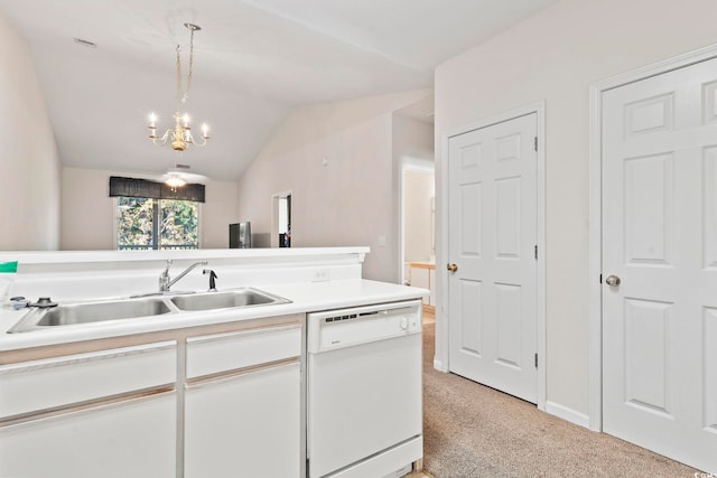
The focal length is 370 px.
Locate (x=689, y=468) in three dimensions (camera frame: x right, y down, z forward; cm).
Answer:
(157, 109, 176)

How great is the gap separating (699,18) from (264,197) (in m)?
6.88

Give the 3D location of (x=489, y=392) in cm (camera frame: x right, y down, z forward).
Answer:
(94, 111, 266)

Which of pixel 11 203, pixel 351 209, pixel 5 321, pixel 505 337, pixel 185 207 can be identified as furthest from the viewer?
pixel 185 207

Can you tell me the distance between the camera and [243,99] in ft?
19.8

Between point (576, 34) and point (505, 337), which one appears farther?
point (505, 337)

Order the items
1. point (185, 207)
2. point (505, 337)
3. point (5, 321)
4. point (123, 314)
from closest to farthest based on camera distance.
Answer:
point (5, 321), point (123, 314), point (505, 337), point (185, 207)

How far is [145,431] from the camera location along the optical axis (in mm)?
1188

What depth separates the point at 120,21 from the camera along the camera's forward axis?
3.38 metres

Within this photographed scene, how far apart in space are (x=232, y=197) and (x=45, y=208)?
425 centimetres

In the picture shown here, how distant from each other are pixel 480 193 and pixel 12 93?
4014mm

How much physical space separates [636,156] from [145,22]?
4004 mm

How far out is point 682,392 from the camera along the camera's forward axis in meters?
1.80

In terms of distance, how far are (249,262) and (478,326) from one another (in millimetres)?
1809

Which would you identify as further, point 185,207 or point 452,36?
point 185,207

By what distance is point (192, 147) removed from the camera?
7359 millimetres

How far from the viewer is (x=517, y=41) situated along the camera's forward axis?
2576 millimetres

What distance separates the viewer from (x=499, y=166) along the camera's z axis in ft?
8.82

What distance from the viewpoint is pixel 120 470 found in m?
1.15

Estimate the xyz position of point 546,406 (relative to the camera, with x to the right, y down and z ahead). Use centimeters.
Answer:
(119, 107, 235)

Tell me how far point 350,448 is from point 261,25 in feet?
10.2

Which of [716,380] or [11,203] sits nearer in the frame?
[716,380]

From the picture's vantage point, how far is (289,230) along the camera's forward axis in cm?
707
